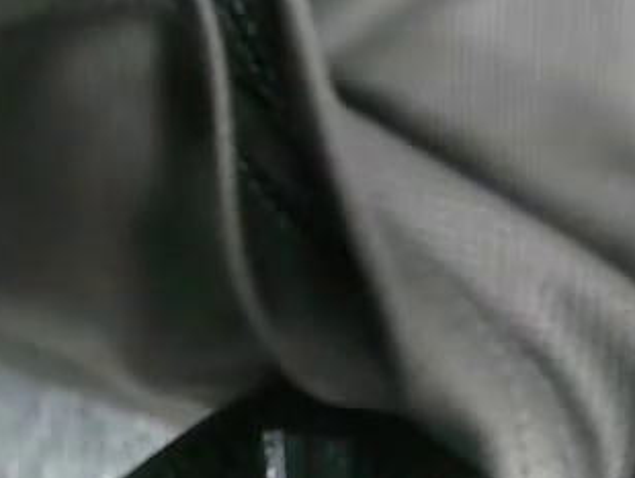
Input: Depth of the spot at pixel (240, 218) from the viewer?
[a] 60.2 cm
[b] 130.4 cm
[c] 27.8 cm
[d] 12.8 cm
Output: d
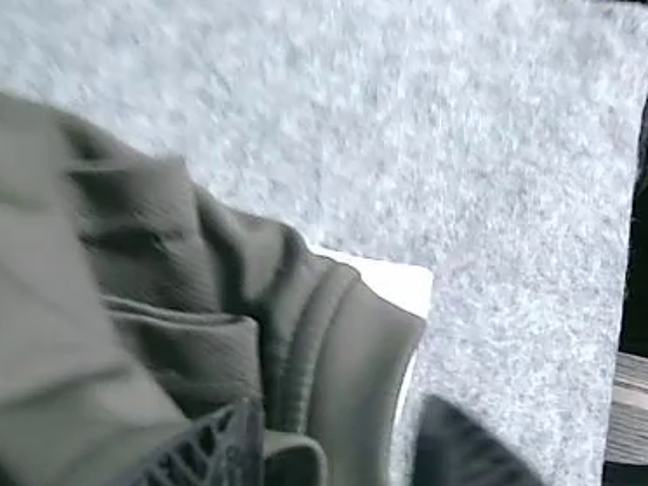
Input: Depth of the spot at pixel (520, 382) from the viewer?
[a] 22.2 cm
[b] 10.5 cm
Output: a
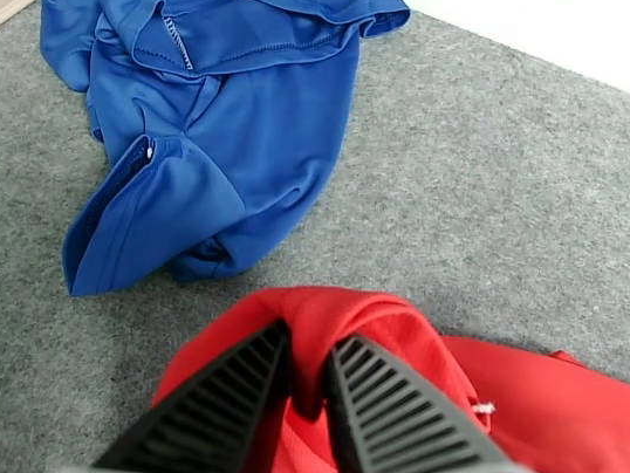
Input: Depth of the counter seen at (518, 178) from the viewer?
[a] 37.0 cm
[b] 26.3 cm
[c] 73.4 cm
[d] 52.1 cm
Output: a
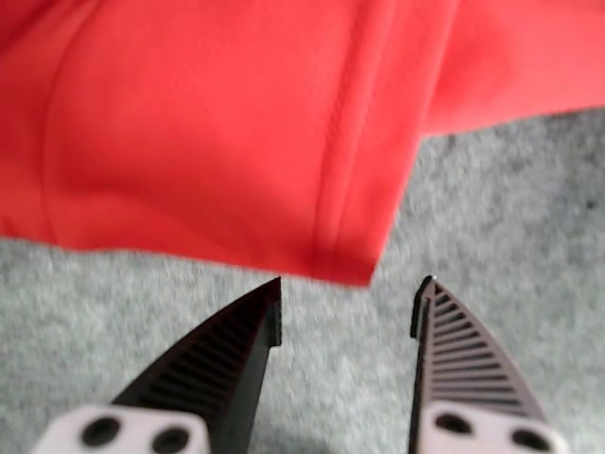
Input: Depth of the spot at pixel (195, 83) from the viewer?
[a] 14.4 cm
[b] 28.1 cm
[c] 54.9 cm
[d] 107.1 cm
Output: a
